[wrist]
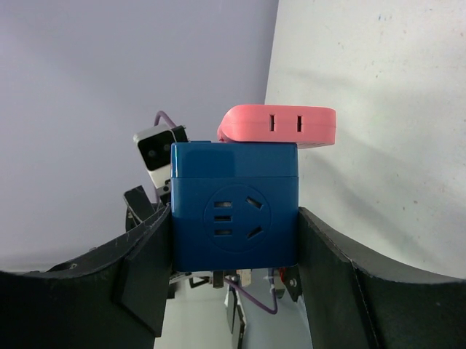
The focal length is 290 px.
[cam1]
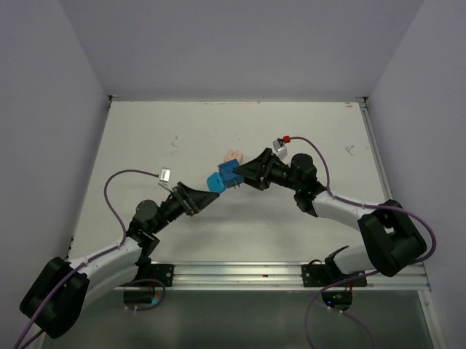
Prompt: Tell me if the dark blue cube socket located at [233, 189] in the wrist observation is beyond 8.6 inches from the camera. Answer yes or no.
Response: No.

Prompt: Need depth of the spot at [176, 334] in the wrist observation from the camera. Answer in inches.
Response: Around 101.5 inches.

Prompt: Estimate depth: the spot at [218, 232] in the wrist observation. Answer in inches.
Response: Around 5.0 inches.

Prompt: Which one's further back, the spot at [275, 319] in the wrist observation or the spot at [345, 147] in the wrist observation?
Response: The spot at [275, 319] in the wrist observation.

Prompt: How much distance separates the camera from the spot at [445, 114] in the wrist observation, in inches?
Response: Around 9.2 inches.

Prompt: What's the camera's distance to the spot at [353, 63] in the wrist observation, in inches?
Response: Around 14.0 inches.

